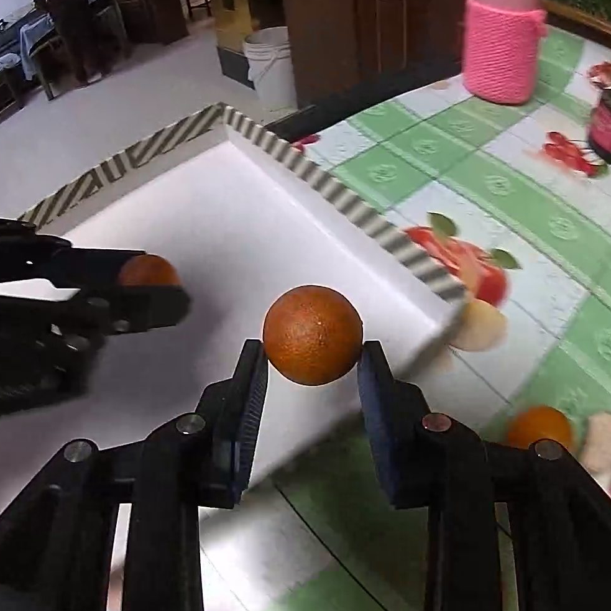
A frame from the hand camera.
If you pan a magnifier upward starting at the photo's bottom edge, which of the orange at (x=311, y=334) or the pink bottle at (x=505, y=17) does it pass over first?
=> the orange
In the camera image, which one lacks the other on its right side: the orange at (x=311, y=334) or the pink bottle at (x=505, y=17)?
=> the pink bottle
If the orange at (x=311, y=334) and the pink bottle at (x=505, y=17) were both pushed leftward across the camera's view, which of the orange at (x=311, y=334) or the pink bottle at (x=505, y=17) would be in the lead?
=> the orange
Suppose a haze effect is added that grows stronger toward the bottom of the picture; which of the pink bottle at (x=505, y=17) or the orange at (x=311, y=334) looks hazier?
=> the orange
